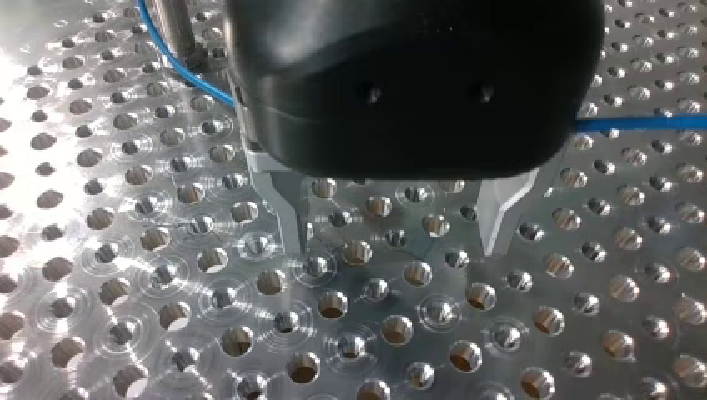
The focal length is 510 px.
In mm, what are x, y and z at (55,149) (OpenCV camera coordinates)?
(-108, -24, 180)

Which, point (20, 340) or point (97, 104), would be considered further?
point (97, 104)

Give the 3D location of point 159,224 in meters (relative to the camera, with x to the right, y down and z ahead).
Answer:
(-0.064, 0.003, 0.164)

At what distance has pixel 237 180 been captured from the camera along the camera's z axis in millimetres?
176

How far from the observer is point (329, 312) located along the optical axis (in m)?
0.155

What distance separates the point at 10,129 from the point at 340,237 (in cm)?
12.9

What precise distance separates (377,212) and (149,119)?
0.094 m

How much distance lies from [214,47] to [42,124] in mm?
74

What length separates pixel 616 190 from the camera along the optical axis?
18.1cm

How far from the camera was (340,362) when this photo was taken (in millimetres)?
140

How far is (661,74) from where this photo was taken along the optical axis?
22.2 centimetres

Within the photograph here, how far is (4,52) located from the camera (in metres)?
0.211

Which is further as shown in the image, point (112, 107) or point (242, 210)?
point (112, 107)

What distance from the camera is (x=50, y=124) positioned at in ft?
0.616

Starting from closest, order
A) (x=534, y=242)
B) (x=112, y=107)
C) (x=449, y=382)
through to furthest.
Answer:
(x=449, y=382) < (x=534, y=242) < (x=112, y=107)

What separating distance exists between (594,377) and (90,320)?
14.1 centimetres

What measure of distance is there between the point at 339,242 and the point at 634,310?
0.301ft

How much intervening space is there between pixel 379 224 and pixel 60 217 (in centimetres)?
10.3

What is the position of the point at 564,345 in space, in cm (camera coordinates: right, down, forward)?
(5.9, 3.7, 14.5)

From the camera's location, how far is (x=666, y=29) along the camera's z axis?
243 mm

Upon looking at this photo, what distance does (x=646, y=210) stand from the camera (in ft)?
0.577

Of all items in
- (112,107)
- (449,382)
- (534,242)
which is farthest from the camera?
(112,107)

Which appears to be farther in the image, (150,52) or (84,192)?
(150,52)
